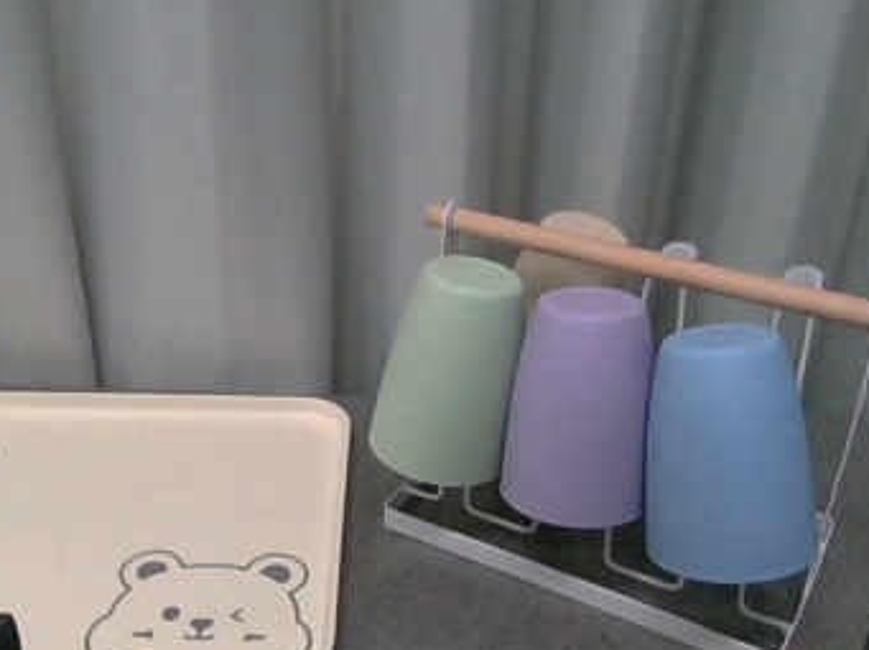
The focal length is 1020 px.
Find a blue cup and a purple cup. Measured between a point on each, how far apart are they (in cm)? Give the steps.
Blue cup: pixel (730, 516), depth: about 45.6 cm
Purple cup: pixel (577, 424), depth: about 48.8 cm
Difference in the image plane: about 7.4 cm
Depth difference = 48.8 - 45.6 = 3.2 cm
Total distance = sqrt(difference in the image plane^2 + depth difference^2) = sqrt(7.4^2 + 3.2^2) = 8.1 cm
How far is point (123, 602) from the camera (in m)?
0.551
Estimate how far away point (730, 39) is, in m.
0.644
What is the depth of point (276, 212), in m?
0.682
